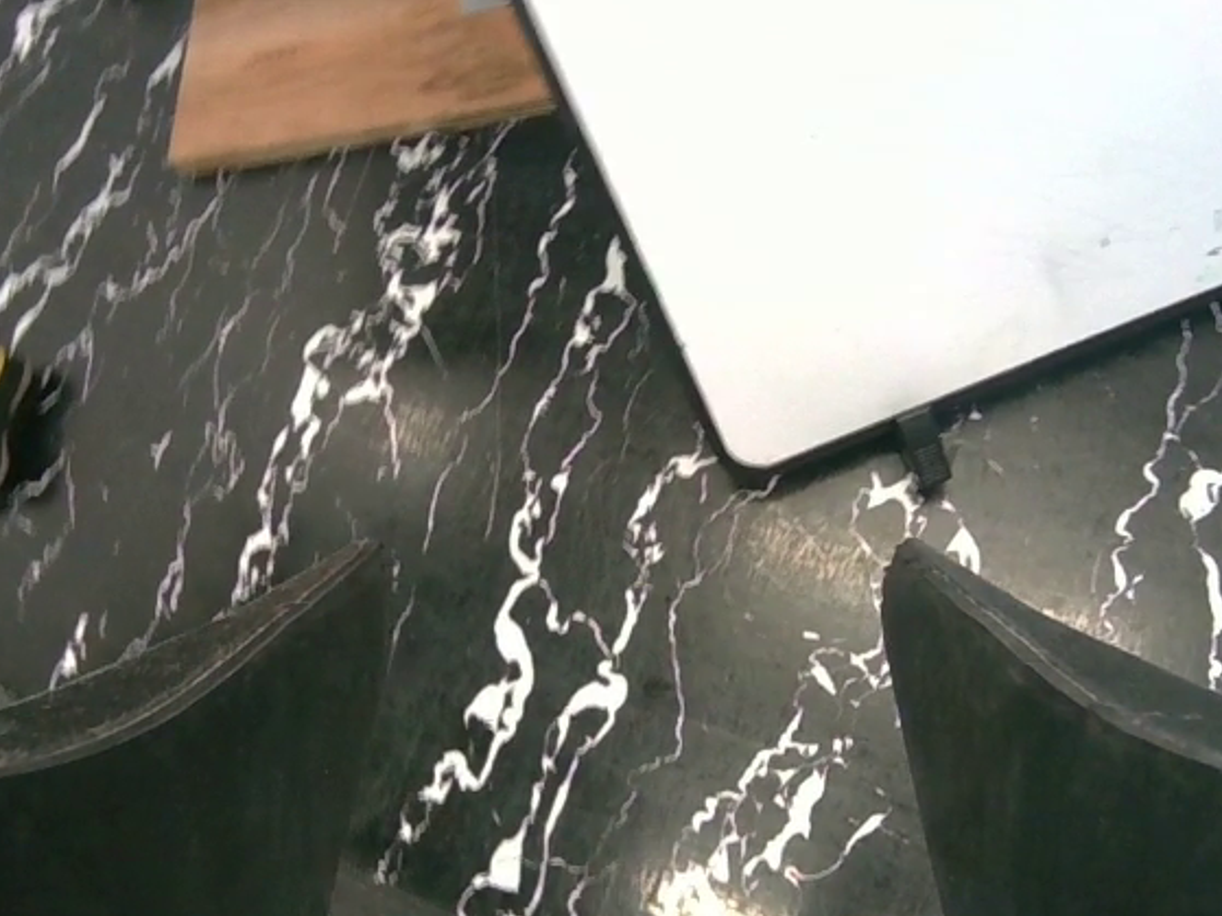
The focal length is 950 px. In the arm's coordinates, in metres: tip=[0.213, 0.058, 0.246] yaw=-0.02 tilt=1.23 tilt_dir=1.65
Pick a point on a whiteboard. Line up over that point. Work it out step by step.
Whiteboard: at (971, 123)
Going straight down, the gripper lands at: (785, 676)
Offset right in the picture ~ 0.084 m
Offset up in the picture ~ 0.167 m
Picture right, in the arm's axes = (cos(yaw), sin(yaw)) = (cos(-0.02), sin(-0.02)) = (1.000, -0.020)
Picture up, in the arm's axes = (-sin(yaw), cos(yaw)) = (0.020, 1.000)
Move = offset right * picture right + offset up * picture up = 0.084 * (1.000, -0.020) + 0.167 * (0.020, 1.000) = (0.087, 0.165) m
New position = tip + move = (0.213, 0.058) + (0.087, 0.165) = (0.300, 0.223) m
Length of the move = sqrt(0.087**2 + 0.165**2) = 0.187 m
Lined up already (within 0.02 m)? 0.187 >= 0.02, so no
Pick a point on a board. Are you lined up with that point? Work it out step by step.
Board: at (342, 57)
Going straight down, the gripper lands at: (785, 676)
Offset right in the picture ~ -0.214 m
Offset up in the picture ~ 0.327 m
Picture right, in the arm's axes = (cos(yaw), sin(yaw)) = (cos(-0.02), sin(-0.02)) = (1.000, -0.020)
Picture up, in the arm's axes = (-sin(yaw), cos(yaw)) = (0.020, 1.000)
Move = offset right * picture right + offset up * picture up = -0.214 * (1.000, -0.020) + 0.327 * (0.020, 1.000) = (-0.207, 0.331) m
New position = tip + move = (0.213, 0.058) + (-0.207, 0.331) = (0.006, 0.389) m
Length of the move = sqrt((-0.207)**2 + 0.331**2) = 0.390 m
Lined up (within 0.02 m)? 0.390 >= 0.02, so no
